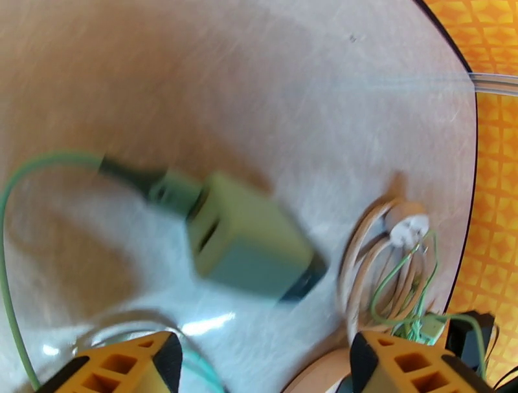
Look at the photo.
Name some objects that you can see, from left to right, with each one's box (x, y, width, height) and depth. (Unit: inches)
- green cable: [0, 152, 226, 241]; 5.0 in
- green charger adapter: [99, 157, 228, 144]; 3.2 in
- teal cable: [182, 359, 43, 34]; 5.3 in
- teal cable: [184, 348, 38, 37]; 4.9 in
- beige round object: [282, 348, 68, 45]; 7.0 in
- beige power cord: [337, 198, 92, 147]; 7.0 in
- white power plug: [385, 201, 45, 49]; 7.1 in

